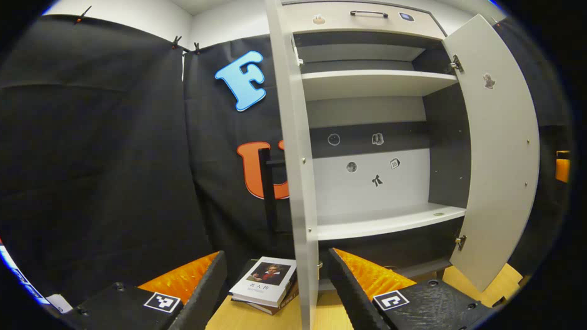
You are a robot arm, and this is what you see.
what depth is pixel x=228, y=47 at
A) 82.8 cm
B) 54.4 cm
A)

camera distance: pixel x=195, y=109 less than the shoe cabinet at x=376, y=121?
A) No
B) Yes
A)

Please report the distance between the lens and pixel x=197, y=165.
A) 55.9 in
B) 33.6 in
B)

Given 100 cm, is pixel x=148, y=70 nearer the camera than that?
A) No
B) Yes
B)

